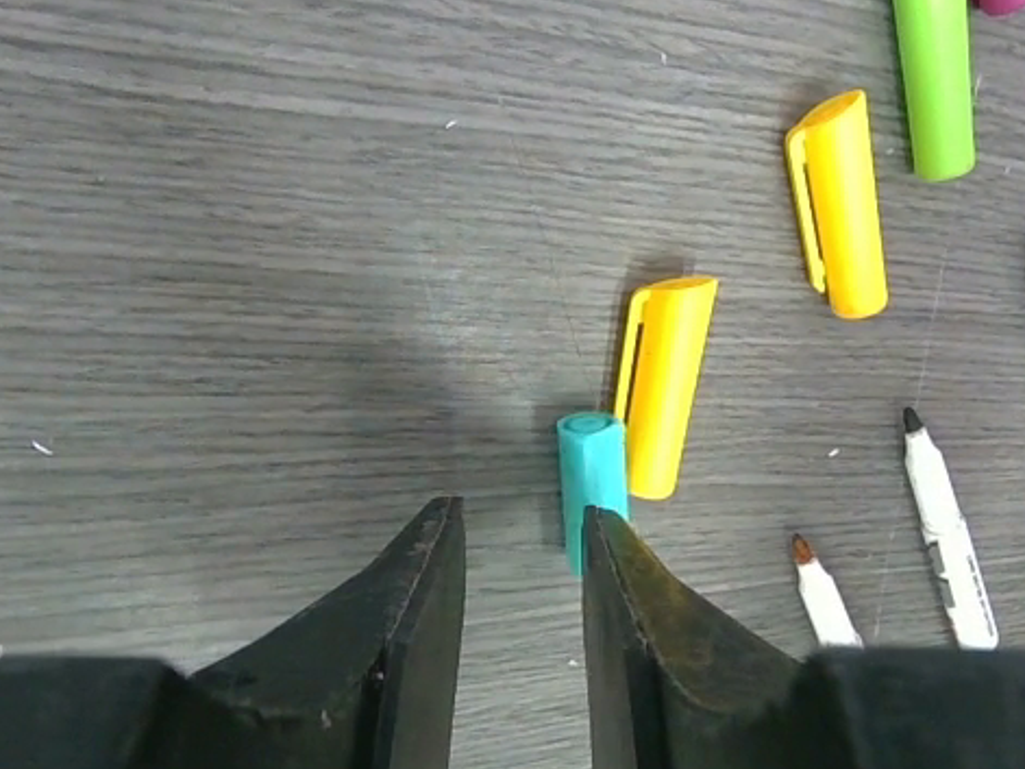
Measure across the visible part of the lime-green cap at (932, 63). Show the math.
Real size ≈ 1.2 cm
Endpoints: (902, 67), (969, 60)
Size in pixels = sqrt((969 - 902)^2 + (67 - 60)^2) = 67 px
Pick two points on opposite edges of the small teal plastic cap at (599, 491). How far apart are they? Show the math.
Real size ≈ 1.2 cm
Endpoints: (561, 494), (624, 490)
Size in pixels = sqrt((624 - 561)^2 + (494 - 490)^2) = 63 px
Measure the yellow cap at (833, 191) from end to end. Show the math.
Real size ≈ 4.1 cm
Endpoints: (823, 102), (847, 317)
Size in pixels = sqrt((847 - 823)^2 + (317 - 102)^2) = 216 px
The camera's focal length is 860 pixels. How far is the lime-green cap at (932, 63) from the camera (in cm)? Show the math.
Depth = focal length * real size / size in pixels = 860 * 1.2 / 67 = 15.4 cm
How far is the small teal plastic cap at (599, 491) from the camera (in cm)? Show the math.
Depth = focal length * real size / size in pixels = 860 * 1.2 / 63 = 16.4 cm
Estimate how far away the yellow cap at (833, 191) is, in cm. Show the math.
Depth = focal length * real size / size in pixels = 860 * 4.1 / 216 = 16.3 cm
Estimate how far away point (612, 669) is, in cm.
9.2
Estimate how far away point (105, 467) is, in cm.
13.2
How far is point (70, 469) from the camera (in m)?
0.130
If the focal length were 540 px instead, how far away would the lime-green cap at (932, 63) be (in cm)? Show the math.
Depth = focal length * real size / size in pixels = 540 * 1.2 / 67 = 9.7 cm
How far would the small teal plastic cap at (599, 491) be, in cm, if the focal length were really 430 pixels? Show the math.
Depth = focal length * real size / size in pixels = 430 * 1.2 / 63 = 8.2 cm
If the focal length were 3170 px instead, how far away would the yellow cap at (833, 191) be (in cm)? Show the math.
Depth = focal length * real size / size in pixels = 3170 * 4.1 / 216 = 60.2 cm
